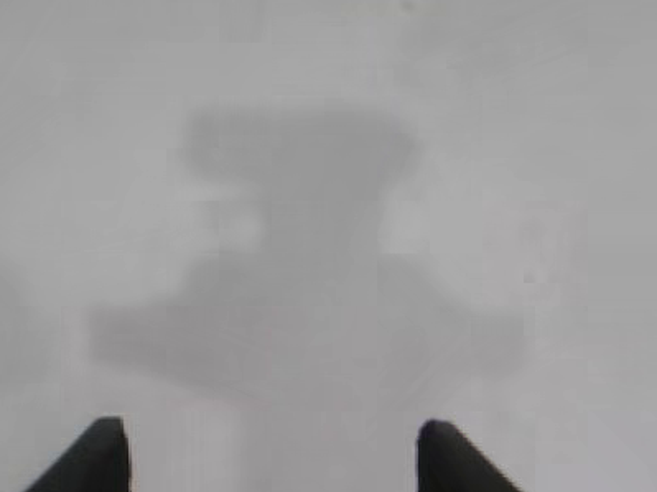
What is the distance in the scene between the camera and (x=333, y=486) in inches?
13.27

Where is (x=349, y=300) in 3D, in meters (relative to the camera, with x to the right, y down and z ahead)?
(0.008, 0.022, 0.334)

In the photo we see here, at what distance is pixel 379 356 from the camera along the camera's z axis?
1.100ft

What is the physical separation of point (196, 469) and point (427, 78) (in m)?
0.179

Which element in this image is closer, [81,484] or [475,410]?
[81,484]

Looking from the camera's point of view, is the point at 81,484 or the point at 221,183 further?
the point at 221,183

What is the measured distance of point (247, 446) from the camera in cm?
33.5

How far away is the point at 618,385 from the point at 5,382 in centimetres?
24.2

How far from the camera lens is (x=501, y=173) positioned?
33.4 centimetres

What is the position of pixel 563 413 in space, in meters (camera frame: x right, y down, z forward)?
(0.092, 0.066, 0.340)

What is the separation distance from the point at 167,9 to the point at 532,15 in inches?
5.49

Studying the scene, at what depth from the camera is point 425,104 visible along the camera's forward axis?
1.085 ft

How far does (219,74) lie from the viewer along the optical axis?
12.85 inches

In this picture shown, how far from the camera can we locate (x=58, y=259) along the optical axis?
328 millimetres

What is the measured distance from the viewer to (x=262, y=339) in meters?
0.333

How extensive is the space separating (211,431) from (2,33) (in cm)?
17.5

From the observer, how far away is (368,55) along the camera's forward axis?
329mm

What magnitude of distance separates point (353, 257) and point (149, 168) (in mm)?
87

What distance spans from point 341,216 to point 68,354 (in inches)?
4.78

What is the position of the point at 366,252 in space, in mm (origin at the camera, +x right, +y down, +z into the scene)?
(15, 3, 333)

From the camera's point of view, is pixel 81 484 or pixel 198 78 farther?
pixel 198 78
